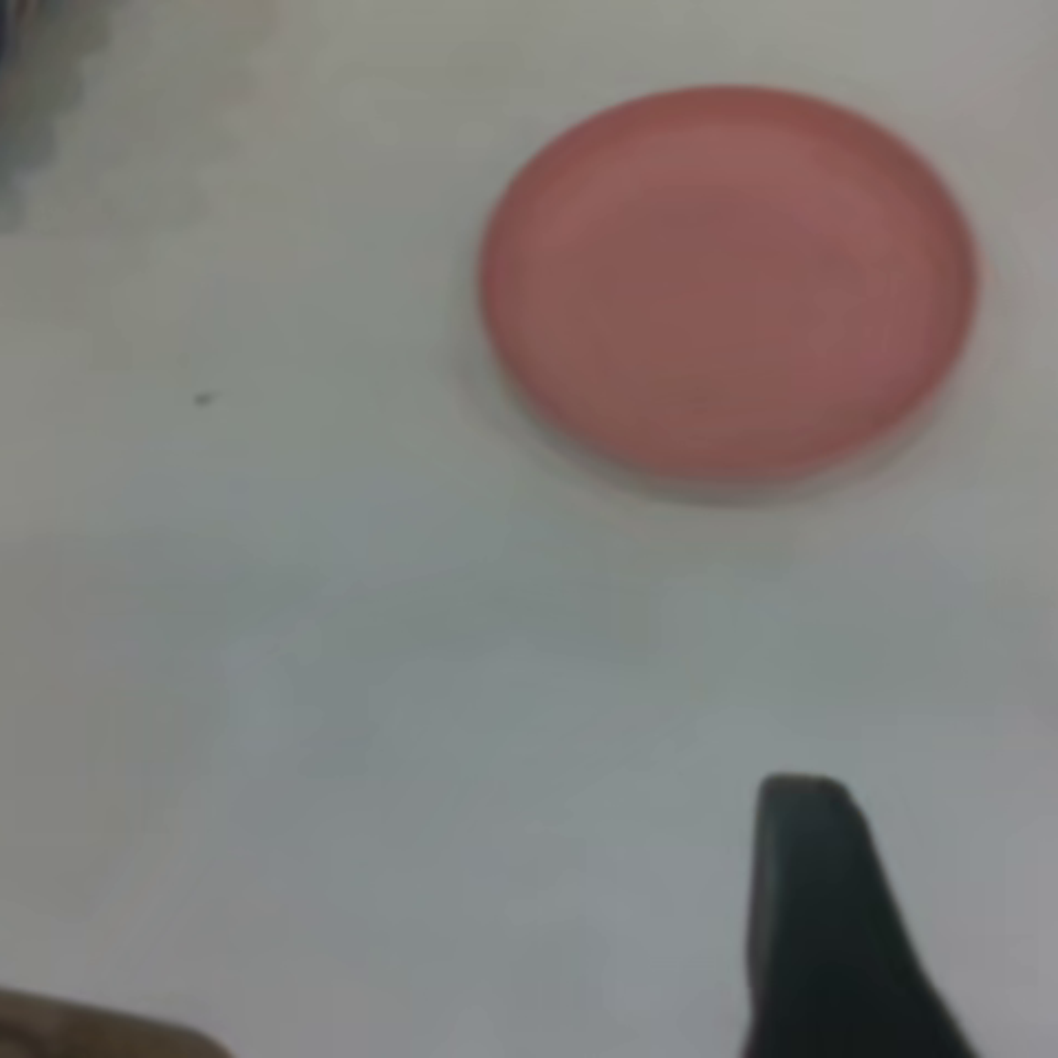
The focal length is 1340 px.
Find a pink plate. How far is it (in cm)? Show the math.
Position in the image: (726, 274)
Endpoints: (483, 285), (975, 285)
Apparent span = 975 - 483 = 492 px
Actual span ≈ 19.8 cm
Depth = focal length * actual span / apparent span = 1340 * 19.8 / 492 = 53.9 cm
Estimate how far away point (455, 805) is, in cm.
47.3
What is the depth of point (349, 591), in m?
0.518
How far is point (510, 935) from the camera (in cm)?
45.0
